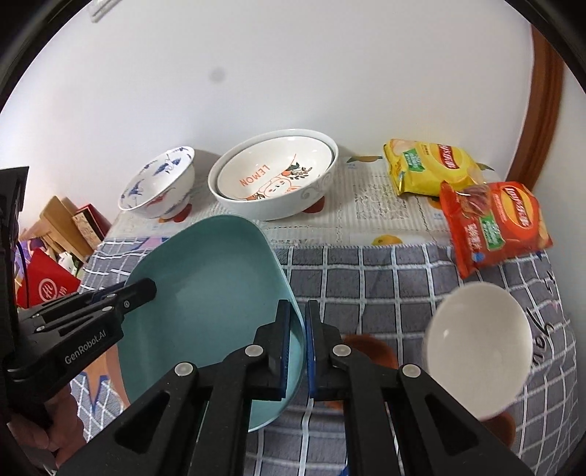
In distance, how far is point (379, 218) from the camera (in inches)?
11.57

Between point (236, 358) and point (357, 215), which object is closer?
point (236, 358)

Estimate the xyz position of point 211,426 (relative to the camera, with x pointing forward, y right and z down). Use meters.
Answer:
(0.040, -0.022, 0.044)

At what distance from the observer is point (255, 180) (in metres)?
0.371

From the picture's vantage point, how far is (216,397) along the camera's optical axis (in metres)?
0.051

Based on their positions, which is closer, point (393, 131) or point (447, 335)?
point (447, 335)

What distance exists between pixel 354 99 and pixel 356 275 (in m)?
0.290

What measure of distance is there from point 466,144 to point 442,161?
14.7 centimetres

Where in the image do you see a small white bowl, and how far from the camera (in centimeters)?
[480,341], 15.5 centimeters

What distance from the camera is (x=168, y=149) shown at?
1.334 feet

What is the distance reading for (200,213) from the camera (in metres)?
0.370

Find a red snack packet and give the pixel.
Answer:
(494, 223)

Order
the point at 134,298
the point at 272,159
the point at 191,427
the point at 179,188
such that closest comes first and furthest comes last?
the point at 191,427 < the point at 134,298 < the point at 179,188 < the point at 272,159

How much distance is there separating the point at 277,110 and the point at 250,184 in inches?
5.67

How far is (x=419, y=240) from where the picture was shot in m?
0.251

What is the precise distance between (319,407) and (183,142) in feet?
1.663

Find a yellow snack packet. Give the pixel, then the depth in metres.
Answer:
(429, 165), 0.273 metres

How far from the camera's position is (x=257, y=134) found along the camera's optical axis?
381 mm

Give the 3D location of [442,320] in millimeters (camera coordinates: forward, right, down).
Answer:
(155, 123, 60)

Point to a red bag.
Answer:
(48, 286)

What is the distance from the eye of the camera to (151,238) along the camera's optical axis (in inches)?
13.73
